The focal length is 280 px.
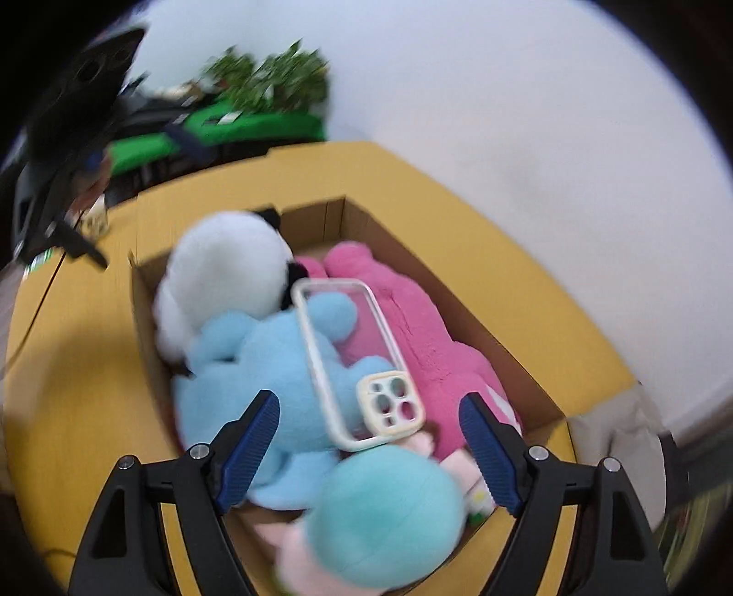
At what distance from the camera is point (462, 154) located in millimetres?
683

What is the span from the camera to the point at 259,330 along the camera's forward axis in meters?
0.23

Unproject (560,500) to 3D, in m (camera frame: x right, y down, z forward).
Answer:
(0.054, 0.052, 0.052)

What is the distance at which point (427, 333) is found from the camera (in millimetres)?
269

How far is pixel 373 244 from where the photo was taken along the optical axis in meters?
0.45

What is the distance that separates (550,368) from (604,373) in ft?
0.64

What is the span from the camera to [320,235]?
1.592 feet

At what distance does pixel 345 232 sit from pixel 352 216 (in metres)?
0.04

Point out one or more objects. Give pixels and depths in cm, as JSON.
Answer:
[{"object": "box", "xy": [513, 374], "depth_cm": 31.9}]

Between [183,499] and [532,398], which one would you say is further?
[532,398]

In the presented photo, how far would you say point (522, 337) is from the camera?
455mm

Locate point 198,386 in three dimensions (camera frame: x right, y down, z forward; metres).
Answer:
(-0.152, 0.063, 0.215)

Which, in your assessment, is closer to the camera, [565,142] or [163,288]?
[163,288]

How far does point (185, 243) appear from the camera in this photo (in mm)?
263

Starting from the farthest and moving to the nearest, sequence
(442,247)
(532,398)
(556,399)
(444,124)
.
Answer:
(444,124) → (442,247) → (556,399) → (532,398)

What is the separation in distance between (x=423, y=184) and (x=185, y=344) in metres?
0.74

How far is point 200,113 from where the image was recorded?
3.279 ft

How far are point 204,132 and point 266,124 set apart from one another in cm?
27.7
